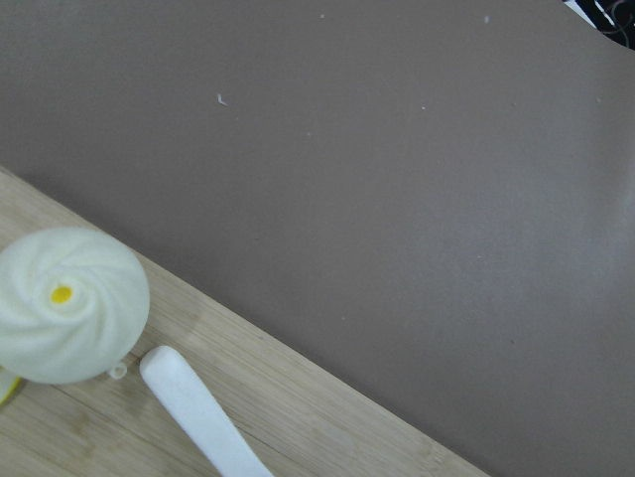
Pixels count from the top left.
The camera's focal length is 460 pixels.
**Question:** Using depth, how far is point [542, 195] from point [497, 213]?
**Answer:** As the crow flies, point [542, 195] to point [497, 213] is 4.3 cm.

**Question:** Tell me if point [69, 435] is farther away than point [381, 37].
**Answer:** no

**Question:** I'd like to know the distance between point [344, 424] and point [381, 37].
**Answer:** The real-world distance between point [344, 424] and point [381, 37] is approximately 24.0 cm.

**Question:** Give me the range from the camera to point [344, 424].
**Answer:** Point [344, 424] has a depth from the camera of 21.9 cm.

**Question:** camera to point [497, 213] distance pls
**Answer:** Relative to the camera, point [497, 213] sits at a depth of 30.1 cm.

